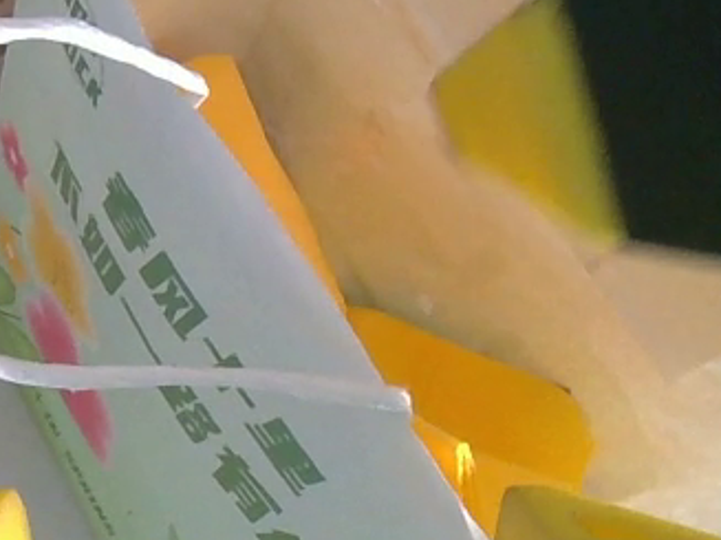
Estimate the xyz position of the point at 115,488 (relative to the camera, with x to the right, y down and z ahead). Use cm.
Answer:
(-9.0, 8.0, 31.4)

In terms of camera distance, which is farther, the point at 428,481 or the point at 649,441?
the point at 649,441

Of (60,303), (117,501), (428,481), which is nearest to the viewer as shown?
(428,481)

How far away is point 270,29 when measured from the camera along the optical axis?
1.062ft

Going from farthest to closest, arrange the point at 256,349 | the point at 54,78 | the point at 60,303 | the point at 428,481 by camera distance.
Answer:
the point at 60,303 → the point at 54,78 → the point at 256,349 → the point at 428,481

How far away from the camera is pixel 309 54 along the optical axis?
315 millimetres

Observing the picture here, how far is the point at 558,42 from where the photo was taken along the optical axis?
0.368ft

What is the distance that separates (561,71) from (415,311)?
0.768ft

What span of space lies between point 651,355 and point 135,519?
182mm

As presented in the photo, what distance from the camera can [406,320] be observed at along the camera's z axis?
350 millimetres

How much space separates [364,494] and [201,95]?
8.6 cm

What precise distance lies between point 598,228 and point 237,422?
0.375 feet

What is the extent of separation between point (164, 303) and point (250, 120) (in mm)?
101

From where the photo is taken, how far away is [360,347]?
0.521 ft

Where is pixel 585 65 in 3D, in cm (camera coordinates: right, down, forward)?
(2.8, -2.6, 11.2)

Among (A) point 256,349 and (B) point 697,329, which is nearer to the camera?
(A) point 256,349

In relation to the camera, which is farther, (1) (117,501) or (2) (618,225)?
(1) (117,501)

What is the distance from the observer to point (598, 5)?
10.8cm

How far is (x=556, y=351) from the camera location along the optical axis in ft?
0.975

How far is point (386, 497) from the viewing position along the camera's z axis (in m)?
0.172

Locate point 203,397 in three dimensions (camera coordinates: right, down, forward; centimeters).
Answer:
(-3.9, 3.2, 21.4)

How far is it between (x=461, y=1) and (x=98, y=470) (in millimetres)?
214

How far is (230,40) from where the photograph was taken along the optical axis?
12.68 inches
